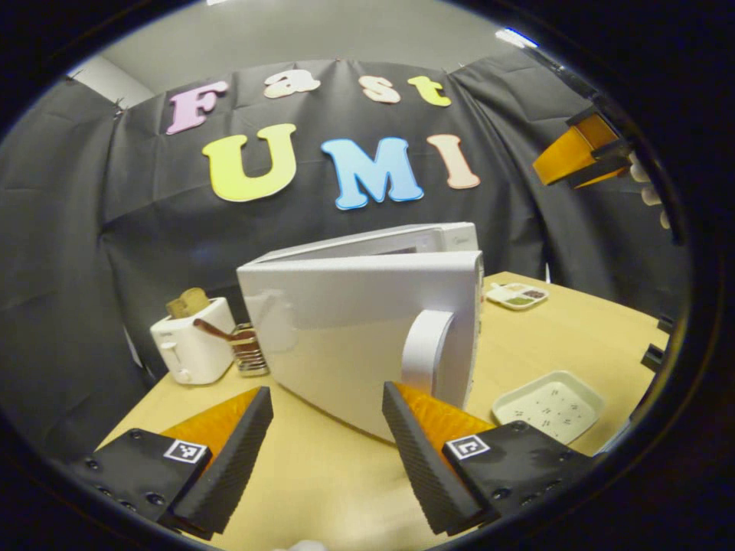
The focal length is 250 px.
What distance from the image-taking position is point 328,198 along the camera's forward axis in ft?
2.61

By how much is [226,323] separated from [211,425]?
56.3 centimetres

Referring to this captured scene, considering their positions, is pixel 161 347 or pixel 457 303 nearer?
pixel 457 303

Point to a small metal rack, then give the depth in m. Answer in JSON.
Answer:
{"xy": [248, 350], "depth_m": 0.460}

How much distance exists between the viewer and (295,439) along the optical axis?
0.28 m

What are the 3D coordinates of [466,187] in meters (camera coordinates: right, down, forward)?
(0.453, -0.430, 0.958)

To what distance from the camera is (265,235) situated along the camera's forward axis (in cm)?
74.6

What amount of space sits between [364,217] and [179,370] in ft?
2.55

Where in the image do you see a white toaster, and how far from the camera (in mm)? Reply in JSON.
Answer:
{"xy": [193, 348], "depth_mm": 392}

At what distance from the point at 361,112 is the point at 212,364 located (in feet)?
3.75

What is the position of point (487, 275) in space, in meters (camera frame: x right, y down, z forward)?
(0.541, 0.000, 1.007)

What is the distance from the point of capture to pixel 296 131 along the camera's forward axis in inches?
29.83

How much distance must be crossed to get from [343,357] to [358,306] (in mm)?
77

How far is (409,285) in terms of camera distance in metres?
0.17

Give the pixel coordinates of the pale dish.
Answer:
[549,405]

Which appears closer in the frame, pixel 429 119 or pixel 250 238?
pixel 250 238

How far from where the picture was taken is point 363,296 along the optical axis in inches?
7.70

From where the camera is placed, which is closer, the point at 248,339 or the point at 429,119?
the point at 248,339

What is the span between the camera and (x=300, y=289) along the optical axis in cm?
25.2

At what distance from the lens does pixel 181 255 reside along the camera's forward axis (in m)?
0.65
